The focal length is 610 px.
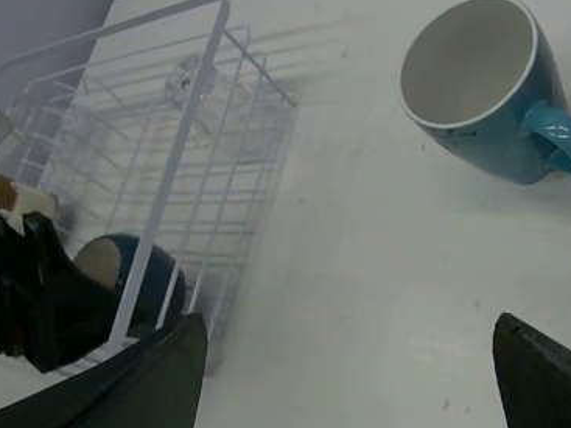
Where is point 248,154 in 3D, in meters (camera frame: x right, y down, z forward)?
(-0.033, -0.053, 0.565)

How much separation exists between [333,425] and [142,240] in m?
0.177

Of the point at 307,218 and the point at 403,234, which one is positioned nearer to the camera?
the point at 403,234

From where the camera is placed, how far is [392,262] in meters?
0.418

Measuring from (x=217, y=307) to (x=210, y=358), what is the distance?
4.1cm

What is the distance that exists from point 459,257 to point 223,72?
0.354 metres

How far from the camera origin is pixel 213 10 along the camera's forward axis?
69.8 centimetres

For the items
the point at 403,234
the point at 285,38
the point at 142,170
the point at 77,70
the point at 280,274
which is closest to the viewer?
the point at 403,234

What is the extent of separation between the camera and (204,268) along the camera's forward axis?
0.512 metres

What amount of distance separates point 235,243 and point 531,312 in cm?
26.5

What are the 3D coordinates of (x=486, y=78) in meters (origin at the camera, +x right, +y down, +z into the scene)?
(0.119, -0.081, 0.357)

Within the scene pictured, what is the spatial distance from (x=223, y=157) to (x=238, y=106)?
2.16 inches

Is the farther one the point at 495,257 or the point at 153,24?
the point at 153,24

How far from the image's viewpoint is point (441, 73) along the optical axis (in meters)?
0.353

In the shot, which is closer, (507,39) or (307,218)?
(507,39)

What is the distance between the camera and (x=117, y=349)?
0.399m

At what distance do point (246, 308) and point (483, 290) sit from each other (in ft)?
0.655

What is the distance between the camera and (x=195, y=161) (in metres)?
0.613

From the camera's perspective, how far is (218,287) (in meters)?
0.524

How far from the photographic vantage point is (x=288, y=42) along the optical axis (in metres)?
0.591

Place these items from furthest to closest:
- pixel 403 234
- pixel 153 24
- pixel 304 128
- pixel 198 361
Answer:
pixel 153 24, pixel 304 128, pixel 403 234, pixel 198 361

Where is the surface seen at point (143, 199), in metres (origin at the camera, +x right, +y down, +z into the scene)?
(-0.143, -0.014, 0.645)

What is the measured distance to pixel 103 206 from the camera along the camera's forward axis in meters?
0.694
